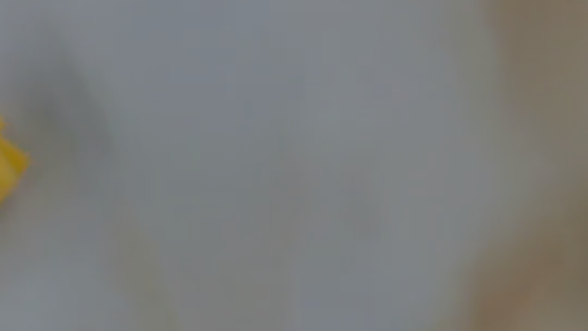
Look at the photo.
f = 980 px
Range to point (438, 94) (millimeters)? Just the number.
406
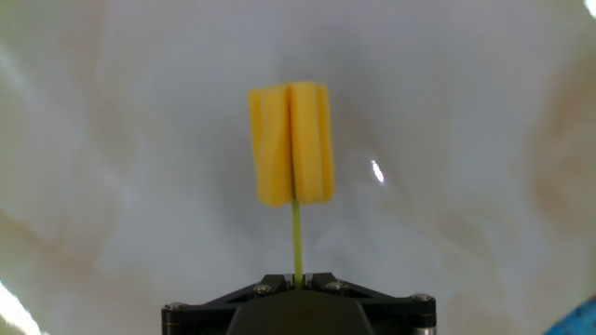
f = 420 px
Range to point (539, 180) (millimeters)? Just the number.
317
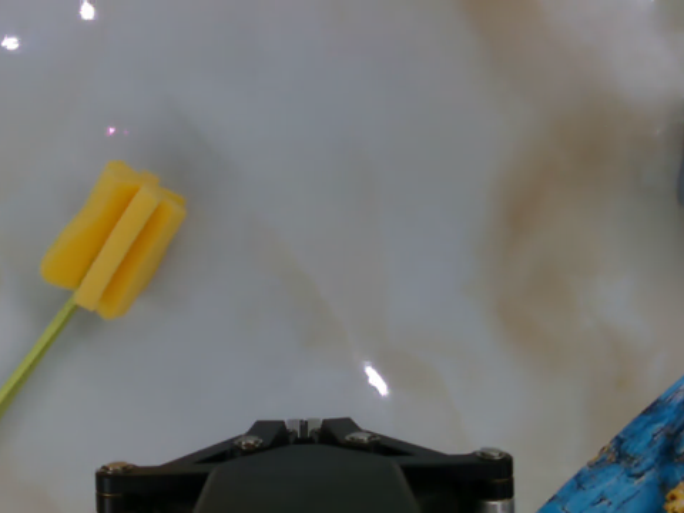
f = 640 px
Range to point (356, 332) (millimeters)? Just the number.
376
